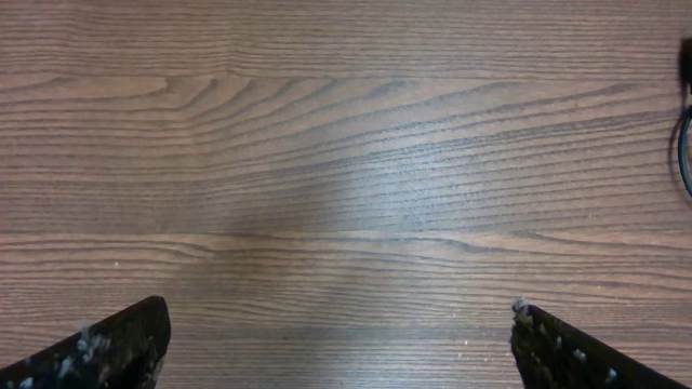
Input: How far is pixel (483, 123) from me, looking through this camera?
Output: 28.1 cm
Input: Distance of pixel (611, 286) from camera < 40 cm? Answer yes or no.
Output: yes
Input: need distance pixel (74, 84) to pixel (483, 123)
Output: 33.1 cm
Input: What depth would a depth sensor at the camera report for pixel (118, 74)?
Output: 28.0 cm
